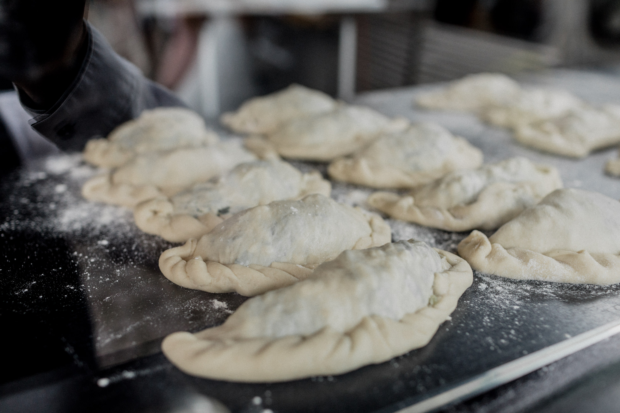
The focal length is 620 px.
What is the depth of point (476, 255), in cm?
38.0
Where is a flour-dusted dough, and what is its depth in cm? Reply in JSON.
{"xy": [330, 319], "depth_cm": 30.8}
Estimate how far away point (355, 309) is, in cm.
31.2
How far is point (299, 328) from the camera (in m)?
0.308
